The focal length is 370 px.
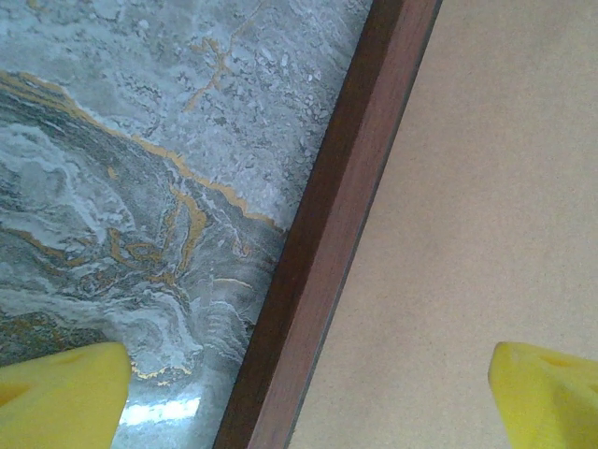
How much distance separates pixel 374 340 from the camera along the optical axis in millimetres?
158

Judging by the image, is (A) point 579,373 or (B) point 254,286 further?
(B) point 254,286

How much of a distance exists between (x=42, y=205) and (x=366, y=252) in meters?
0.108

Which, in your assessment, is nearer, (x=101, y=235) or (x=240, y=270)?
(x=101, y=235)

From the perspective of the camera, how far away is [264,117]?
0.109 meters

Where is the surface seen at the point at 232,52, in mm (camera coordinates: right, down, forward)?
(-20, -47, 100)

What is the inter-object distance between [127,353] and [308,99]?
0.298 ft

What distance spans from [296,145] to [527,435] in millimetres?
96

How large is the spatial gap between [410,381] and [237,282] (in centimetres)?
11.6

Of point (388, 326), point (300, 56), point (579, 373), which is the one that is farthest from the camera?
point (388, 326)

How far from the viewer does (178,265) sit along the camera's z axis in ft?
0.327

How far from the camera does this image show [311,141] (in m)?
0.122

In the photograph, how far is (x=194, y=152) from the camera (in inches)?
3.83

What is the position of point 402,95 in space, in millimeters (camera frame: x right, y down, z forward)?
(34, -45, 127)

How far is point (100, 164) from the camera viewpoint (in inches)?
3.29

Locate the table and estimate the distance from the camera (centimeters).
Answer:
(140, 139), 8.8 centimeters

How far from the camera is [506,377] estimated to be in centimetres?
8.6

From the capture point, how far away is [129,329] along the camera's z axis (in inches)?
3.69
